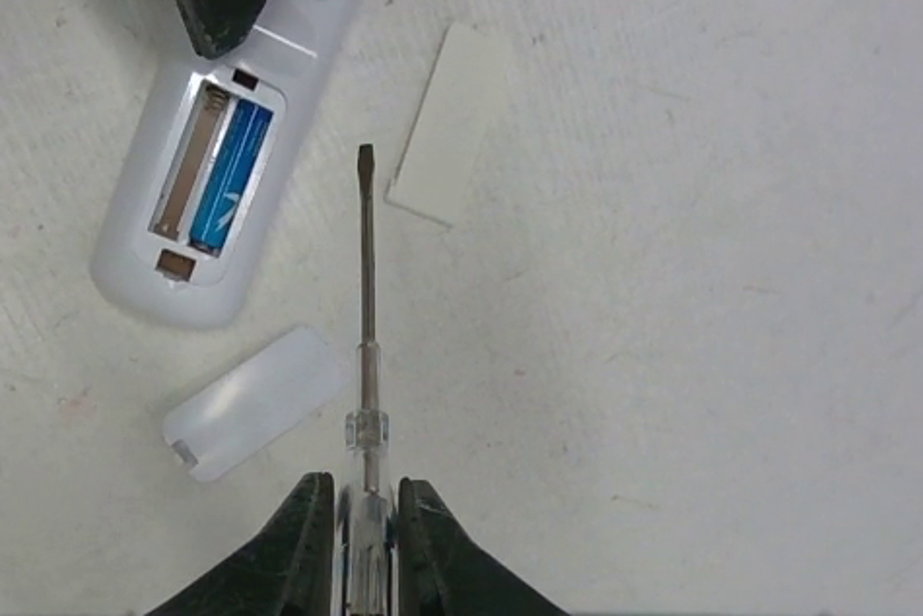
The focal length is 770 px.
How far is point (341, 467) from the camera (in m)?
0.27
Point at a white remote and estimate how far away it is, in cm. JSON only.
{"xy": [218, 170], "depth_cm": 22.4}
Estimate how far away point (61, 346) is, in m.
0.24
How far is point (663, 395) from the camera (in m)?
0.30
